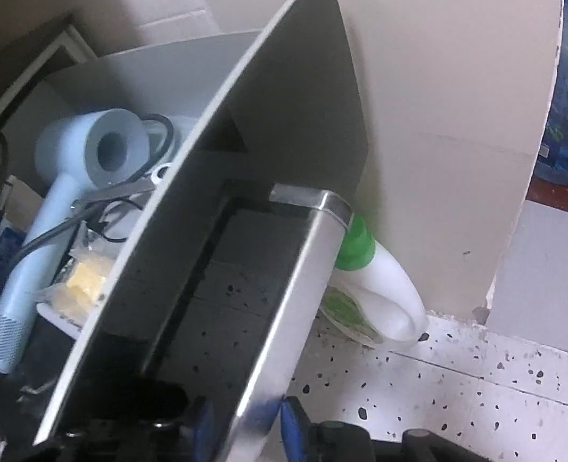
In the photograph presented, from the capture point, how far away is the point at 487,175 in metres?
0.34

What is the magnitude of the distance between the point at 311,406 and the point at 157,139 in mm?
479

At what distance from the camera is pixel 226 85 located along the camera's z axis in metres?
0.14

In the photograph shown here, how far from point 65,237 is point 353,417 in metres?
0.50

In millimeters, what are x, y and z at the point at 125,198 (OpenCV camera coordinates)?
(-123, -29, 297)

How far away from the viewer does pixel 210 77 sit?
311 millimetres

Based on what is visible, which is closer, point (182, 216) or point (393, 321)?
point (182, 216)

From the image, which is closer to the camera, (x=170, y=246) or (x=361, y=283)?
(x=170, y=246)

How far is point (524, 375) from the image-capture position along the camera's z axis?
1.742 ft

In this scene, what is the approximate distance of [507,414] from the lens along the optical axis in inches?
19.94

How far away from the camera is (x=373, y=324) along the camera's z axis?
0.54m

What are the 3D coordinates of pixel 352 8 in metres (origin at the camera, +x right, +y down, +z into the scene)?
(0.053, -0.169, 0.260)

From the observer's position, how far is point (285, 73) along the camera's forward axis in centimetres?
18.2

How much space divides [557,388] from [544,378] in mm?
32

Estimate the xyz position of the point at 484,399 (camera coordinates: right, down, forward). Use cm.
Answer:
(32.7, 24.8, 53.1)

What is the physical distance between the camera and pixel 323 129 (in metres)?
0.24

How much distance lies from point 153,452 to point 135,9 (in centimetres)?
37.2

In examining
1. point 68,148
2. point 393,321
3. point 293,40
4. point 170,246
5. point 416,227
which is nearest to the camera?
point 170,246

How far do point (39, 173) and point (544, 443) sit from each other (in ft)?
2.49

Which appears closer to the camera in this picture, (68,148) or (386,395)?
(68,148)

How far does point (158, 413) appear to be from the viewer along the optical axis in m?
0.12

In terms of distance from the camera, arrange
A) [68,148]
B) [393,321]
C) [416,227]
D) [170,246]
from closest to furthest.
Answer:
[170,246], [68,148], [416,227], [393,321]

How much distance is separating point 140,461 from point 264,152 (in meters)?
0.14
